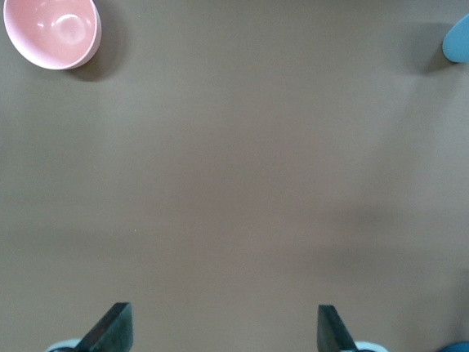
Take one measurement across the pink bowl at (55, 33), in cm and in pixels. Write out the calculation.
True span ~ 13.0 cm
Edges: (8, 34), (100, 34)
Span in the image = 100 - 8 = 92 px
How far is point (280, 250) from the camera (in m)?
0.577
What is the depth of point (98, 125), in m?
0.540
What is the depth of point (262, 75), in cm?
52.0
